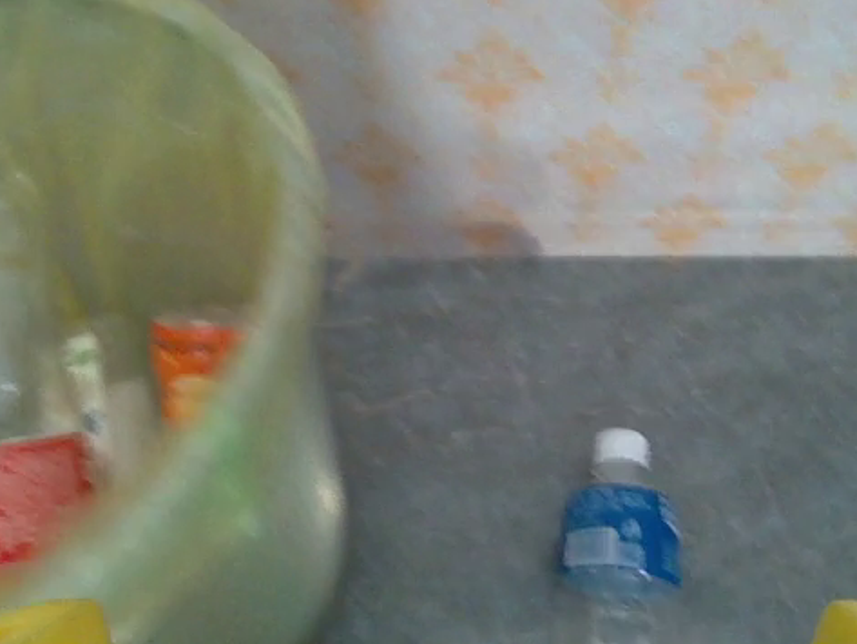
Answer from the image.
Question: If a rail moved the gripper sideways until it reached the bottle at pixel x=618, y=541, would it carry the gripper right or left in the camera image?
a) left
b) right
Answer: b) right

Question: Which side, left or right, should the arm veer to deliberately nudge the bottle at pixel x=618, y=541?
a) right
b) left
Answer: a) right

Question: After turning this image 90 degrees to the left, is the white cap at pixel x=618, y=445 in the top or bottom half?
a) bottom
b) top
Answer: b) top

